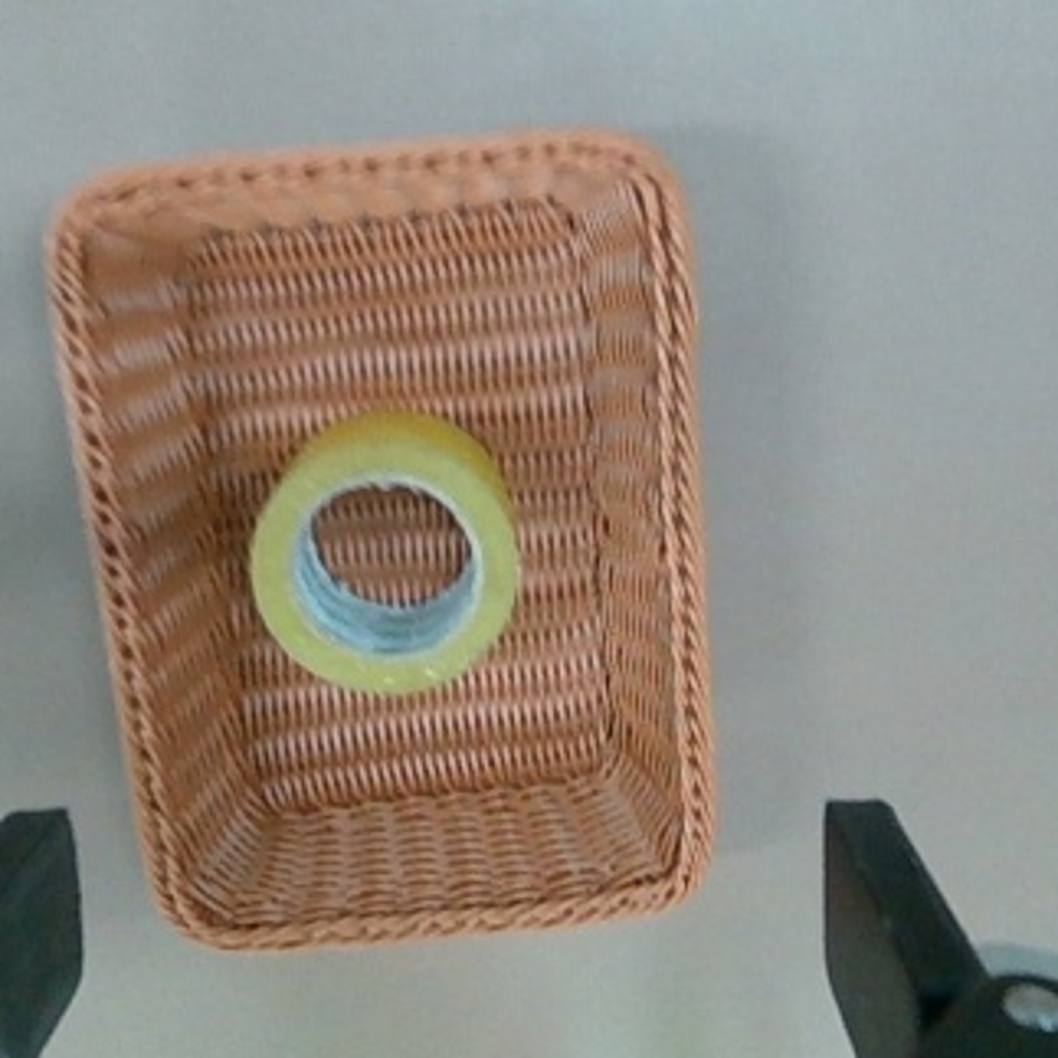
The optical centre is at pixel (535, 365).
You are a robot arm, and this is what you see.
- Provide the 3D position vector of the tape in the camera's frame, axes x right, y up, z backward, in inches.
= (-0.6, -3.2, -20.8)
